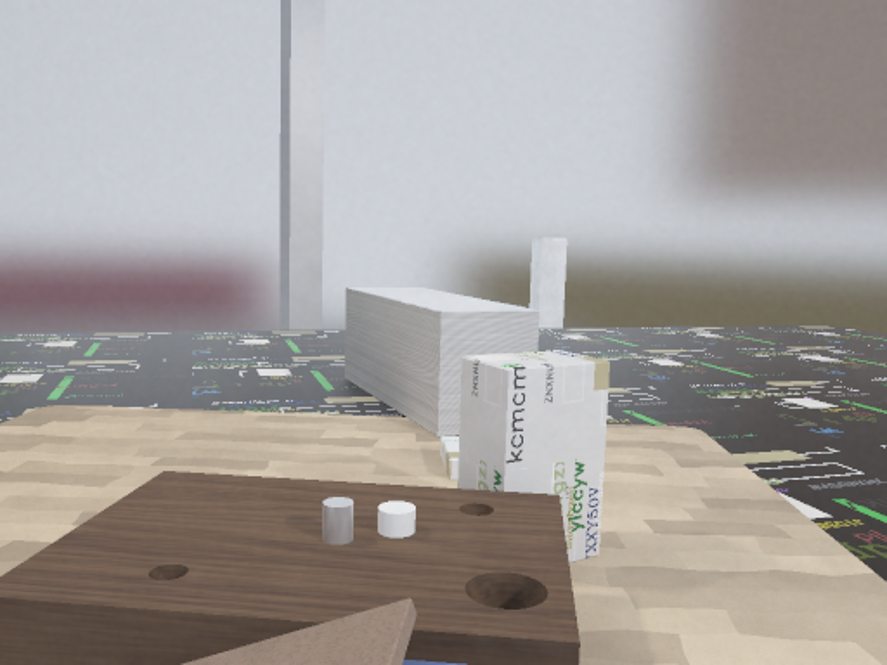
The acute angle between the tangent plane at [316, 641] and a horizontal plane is 21 degrees.
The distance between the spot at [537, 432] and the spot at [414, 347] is 25.7 centimeters.
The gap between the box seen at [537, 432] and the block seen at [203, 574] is 0.6 centimeters.
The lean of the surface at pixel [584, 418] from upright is 0 degrees.
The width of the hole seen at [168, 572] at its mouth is 1.1 centimeters.
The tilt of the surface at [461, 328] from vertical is 0 degrees.
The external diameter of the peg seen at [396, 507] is 1.2 centimeters.
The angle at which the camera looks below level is 7 degrees.
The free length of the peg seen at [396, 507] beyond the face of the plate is 0.8 centimeters.
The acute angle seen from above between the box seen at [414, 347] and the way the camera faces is 23 degrees.
